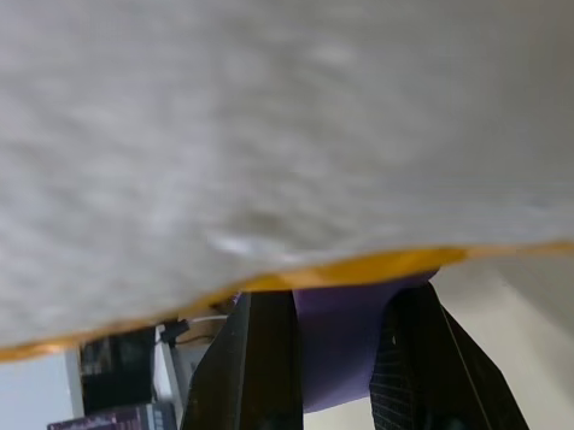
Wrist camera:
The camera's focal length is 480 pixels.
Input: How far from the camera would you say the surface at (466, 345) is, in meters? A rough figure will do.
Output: 0.07 m
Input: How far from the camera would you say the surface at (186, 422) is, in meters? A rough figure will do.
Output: 0.06 m
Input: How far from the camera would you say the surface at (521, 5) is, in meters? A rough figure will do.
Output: 0.05 m
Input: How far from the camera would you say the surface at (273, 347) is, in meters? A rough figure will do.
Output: 0.06 m
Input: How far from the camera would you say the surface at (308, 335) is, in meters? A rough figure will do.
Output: 0.07 m
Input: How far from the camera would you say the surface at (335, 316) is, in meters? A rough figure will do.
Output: 0.07 m
